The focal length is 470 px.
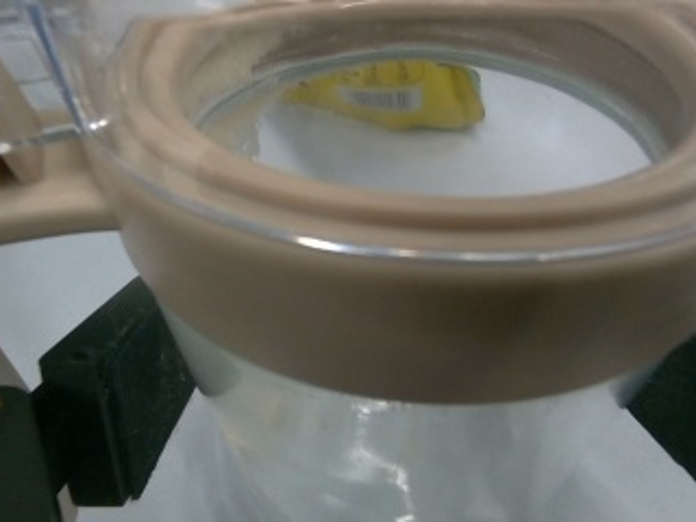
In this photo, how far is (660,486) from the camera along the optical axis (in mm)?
112

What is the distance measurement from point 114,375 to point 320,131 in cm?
15.5

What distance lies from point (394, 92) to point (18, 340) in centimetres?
15.1

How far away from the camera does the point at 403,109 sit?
0.182m

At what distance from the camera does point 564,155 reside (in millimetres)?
183

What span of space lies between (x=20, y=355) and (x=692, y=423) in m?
0.167

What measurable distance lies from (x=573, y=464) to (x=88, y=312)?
0.144 m

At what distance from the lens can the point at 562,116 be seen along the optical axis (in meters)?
0.198

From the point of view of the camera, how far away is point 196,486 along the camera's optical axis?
4.70 inches

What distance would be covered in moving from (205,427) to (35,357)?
0.058 metres

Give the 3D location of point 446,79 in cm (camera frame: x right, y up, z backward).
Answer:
(3.7, 6.8, -17.6)

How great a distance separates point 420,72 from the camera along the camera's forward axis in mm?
172

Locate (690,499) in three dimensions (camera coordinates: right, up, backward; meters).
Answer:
(0.082, -0.057, -0.110)

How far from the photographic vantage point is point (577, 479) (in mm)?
102

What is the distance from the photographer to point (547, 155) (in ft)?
0.602

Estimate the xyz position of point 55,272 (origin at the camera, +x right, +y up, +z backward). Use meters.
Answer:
(-0.100, -0.004, -0.164)

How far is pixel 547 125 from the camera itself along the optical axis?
19.5 centimetres
